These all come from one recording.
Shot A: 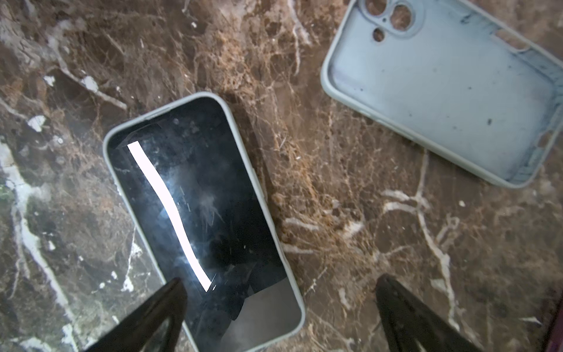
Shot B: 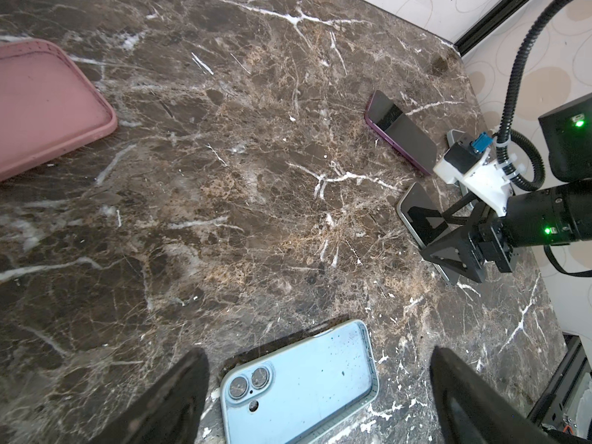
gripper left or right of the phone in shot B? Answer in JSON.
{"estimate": "left"}

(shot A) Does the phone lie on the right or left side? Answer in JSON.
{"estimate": "left"}

